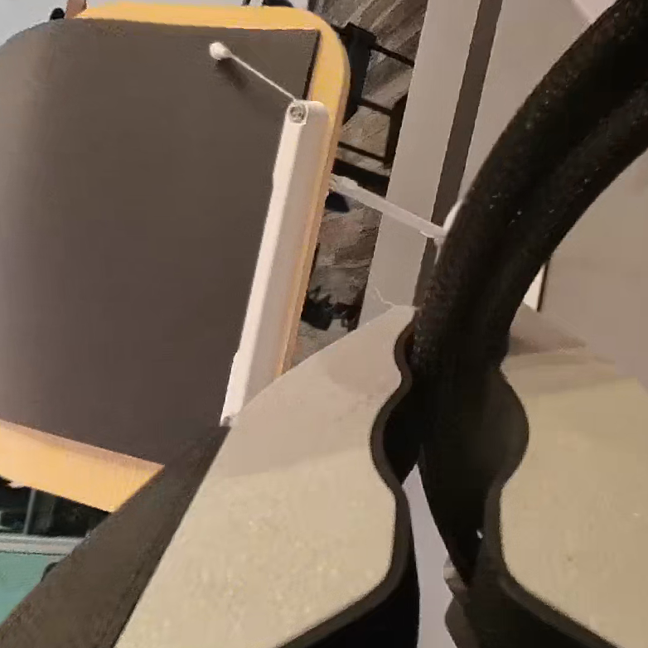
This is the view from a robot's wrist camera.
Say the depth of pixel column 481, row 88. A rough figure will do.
Approximately 59 cm
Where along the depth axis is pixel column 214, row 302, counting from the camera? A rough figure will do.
Approximately 44 cm
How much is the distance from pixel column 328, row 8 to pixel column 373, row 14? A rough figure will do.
Approximately 115 cm
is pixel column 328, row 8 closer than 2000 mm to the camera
Nope
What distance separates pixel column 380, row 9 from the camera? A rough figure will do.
Approximately 351 cm
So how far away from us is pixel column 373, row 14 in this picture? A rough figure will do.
Approximately 359 cm
